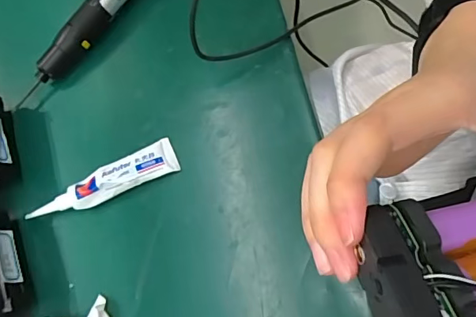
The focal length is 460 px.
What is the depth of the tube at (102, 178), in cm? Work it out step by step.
Edges: (25, 217), (175, 153)
Actual size ≈ 16.4 cm
Size in the image = sqrt((175 - 25)^2 + (217 - 153)^2) = 163 px
Depth = focal length * actual size / size in the image = 460 * 16.4 / 163 = 46.3 cm
